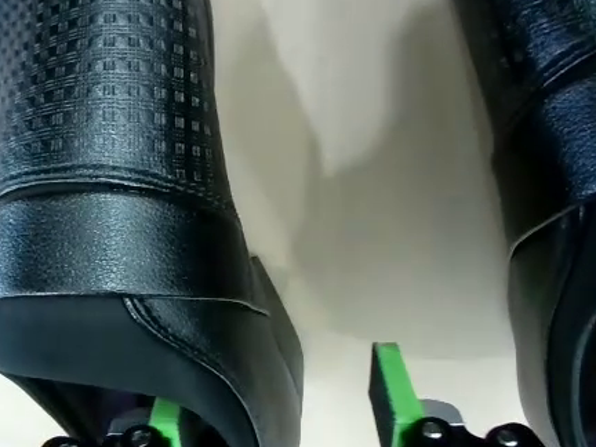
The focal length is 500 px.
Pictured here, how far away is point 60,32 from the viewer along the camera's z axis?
11.0 cm

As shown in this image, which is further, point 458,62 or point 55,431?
point 55,431

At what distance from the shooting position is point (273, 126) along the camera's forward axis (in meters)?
0.17

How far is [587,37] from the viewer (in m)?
0.08

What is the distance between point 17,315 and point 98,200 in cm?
3.1

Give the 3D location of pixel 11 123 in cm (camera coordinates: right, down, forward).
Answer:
(-7.3, -2.6, 11.1)

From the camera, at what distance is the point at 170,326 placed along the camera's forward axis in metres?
0.09

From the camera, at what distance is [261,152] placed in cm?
17.2

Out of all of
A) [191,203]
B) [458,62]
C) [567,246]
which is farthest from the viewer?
[458,62]

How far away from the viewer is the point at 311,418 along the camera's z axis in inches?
9.30

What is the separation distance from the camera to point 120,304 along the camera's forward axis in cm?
9.1

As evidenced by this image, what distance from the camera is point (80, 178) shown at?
3.83 inches

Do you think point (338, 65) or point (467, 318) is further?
point (467, 318)

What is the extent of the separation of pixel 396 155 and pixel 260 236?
0.196 feet

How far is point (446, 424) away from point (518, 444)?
17mm

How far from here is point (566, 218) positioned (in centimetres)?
8.4

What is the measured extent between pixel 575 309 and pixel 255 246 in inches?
5.00

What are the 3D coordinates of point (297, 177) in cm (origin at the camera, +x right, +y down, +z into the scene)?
(0.0, -1.6, 17.5)

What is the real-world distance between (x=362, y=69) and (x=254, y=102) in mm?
37

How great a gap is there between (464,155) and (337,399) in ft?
0.43

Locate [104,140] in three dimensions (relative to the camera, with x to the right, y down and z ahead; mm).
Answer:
(-44, -19, 107)

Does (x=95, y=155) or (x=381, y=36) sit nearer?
(x=95, y=155)

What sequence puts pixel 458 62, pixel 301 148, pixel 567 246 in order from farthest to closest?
pixel 301 148 > pixel 458 62 > pixel 567 246
